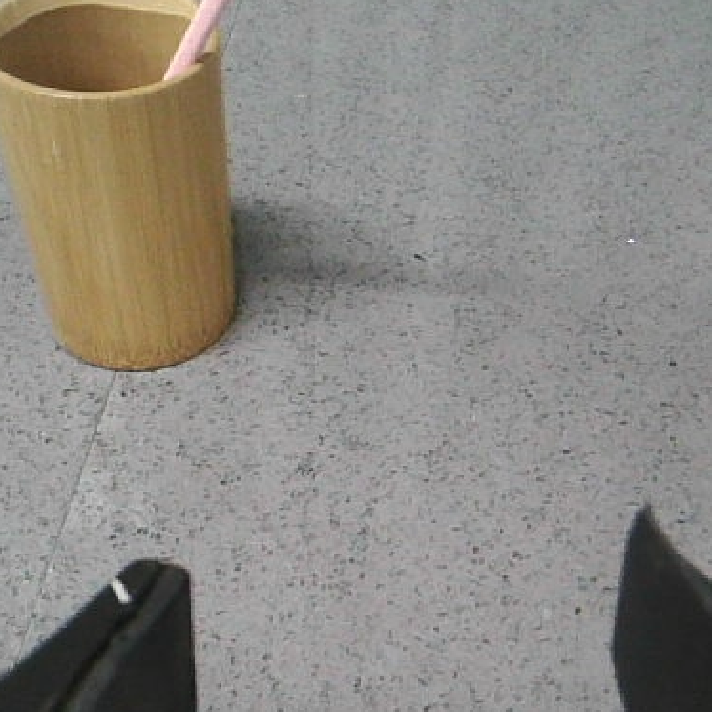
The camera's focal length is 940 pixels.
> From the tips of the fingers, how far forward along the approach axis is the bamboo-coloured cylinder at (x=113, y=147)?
8.5 in.
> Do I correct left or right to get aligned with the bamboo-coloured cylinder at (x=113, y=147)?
Left.
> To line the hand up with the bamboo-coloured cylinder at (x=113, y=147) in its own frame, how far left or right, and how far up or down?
3.7 in left; 1.1 in up.
